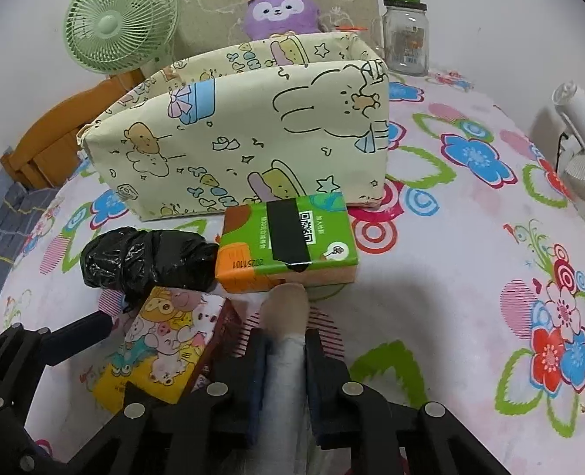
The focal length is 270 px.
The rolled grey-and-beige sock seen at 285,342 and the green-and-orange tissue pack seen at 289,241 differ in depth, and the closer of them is the rolled grey-and-beige sock.
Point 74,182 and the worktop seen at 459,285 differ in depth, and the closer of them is the worktop seen at 459,285.
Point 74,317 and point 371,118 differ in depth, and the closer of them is point 371,118.
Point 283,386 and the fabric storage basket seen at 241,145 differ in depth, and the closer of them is point 283,386.
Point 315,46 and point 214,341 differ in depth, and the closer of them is point 214,341.
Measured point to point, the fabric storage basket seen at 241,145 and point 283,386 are 120 millimeters apart.
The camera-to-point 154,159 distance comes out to 148 millimeters.
